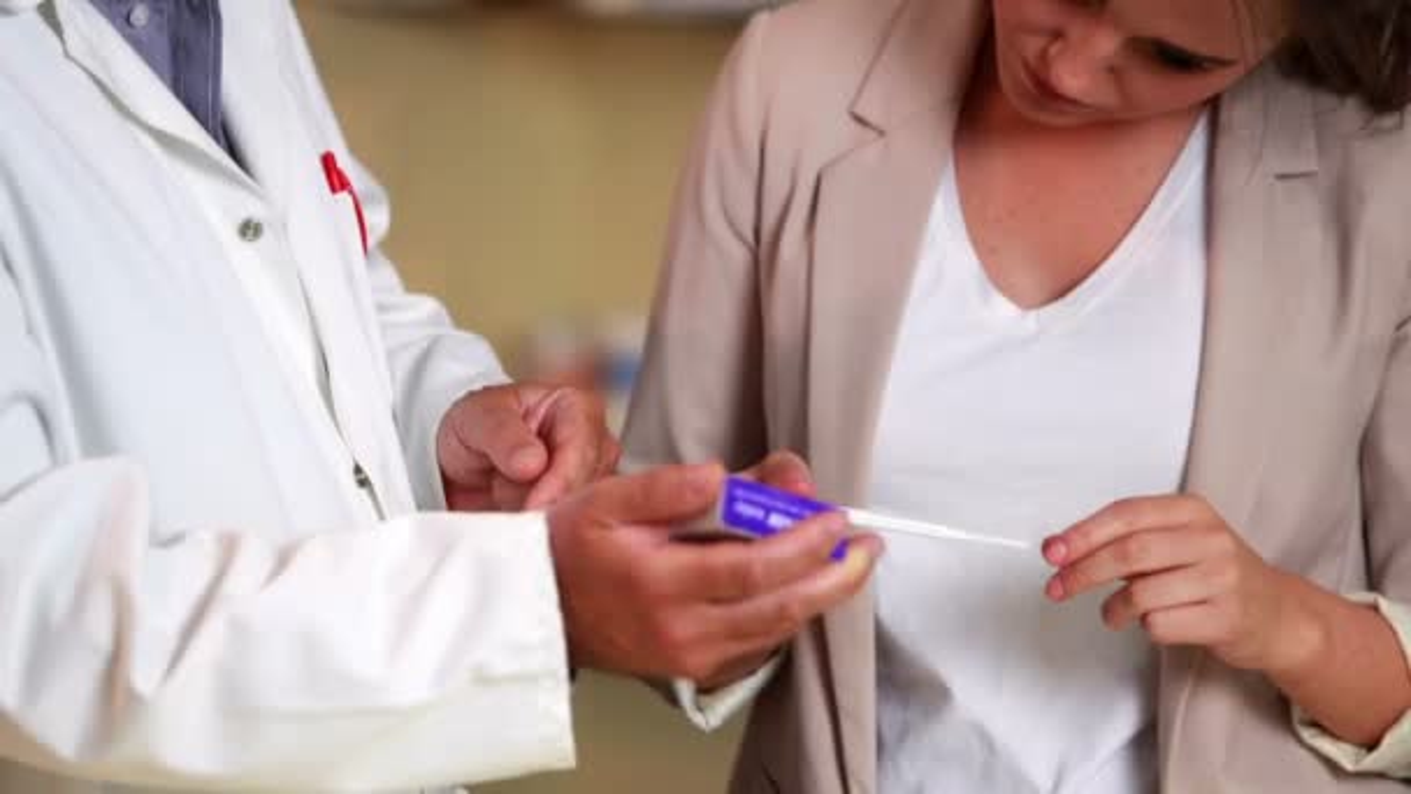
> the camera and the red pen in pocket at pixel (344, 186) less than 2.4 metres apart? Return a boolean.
true
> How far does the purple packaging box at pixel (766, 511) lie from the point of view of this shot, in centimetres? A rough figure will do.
That's 134 centimetres.
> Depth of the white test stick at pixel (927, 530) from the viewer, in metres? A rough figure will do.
1.47 metres.
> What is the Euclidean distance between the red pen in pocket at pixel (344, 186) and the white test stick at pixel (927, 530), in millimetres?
It's about 444 millimetres.
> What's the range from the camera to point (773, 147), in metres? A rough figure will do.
It's about 1.71 metres away.
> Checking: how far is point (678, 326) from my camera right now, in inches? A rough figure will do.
Approximately 69 inches.
